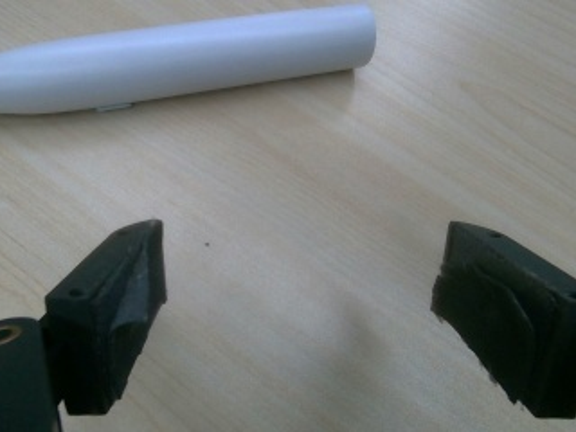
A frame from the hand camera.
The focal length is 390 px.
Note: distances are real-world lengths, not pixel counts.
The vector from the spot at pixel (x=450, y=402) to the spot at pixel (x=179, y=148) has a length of 12.6 centimetres.
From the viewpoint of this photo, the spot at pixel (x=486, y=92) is 18.8 centimetres away.
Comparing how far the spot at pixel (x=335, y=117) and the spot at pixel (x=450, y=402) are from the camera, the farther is the spot at pixel (x=335, y=117).
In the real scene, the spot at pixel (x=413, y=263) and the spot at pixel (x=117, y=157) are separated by 11.3 centimetres, point to point.
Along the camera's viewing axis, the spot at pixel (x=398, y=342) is 12.9 centimetres out.
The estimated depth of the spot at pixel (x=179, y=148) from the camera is 14.6 centimetres.
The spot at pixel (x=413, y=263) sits 14.2 centimetres from the camera.
